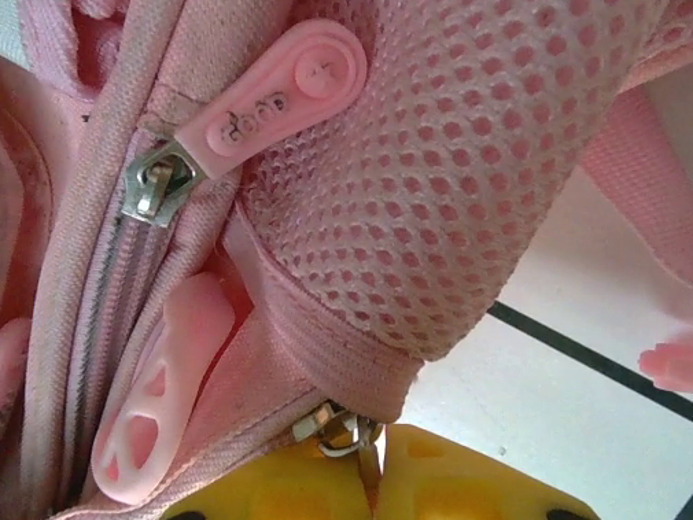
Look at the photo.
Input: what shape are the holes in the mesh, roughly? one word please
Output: round
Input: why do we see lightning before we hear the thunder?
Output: light travels much faster than sound, so the flash reaches us first.
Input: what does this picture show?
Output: it's a close-up of a pink bag with zippers and a mesh pocket, with a yellow gripper reaching in from below.
Input: What's the depth to pixel (463, 11)? Reply in plain English.
Output: Pixel (463, 11) lies at roughly 6.2 cm from the camera.
Input: the small metal zipper slider near (342, 431) further than 20 cm from cam
Output: no
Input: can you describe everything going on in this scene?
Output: a pink fabric bag with zippers and a mesh side pocket fills most of the view, with pink rubbery pull tabs on it. the yellow gripper fingers are at the bottom edge, right by a metal zipper piece. behind the bag there's a pale tiled floor with dark lines between the tiles.
Input: closer to camera: pixel (557, 371) or pixel (168, 371)? Reply in plain English.
Output: Between pixel (168, 371) and pixel (557, 371), the nearer to the camera turns out to be pixel (168, 371).
